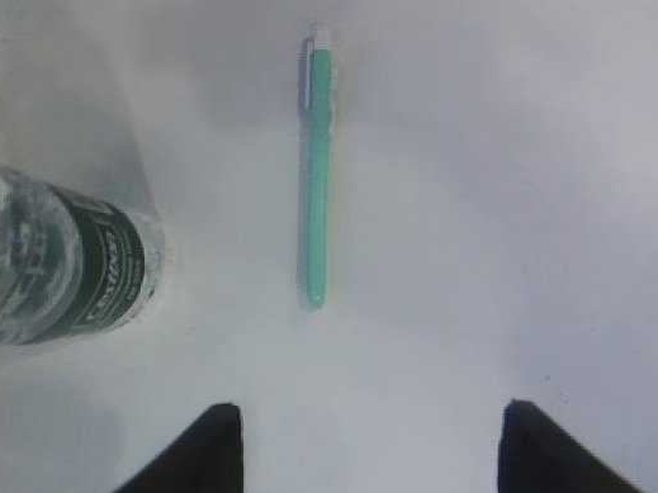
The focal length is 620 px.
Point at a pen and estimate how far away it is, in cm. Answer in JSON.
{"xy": [320, 43], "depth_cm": 29.0}
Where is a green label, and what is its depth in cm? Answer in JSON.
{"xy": [108, 292], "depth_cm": 24.2}
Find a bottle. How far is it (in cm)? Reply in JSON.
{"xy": [51, 262], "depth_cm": 19.9}
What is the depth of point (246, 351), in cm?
29.7
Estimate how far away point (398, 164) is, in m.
0.293
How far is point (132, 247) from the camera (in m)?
0.261
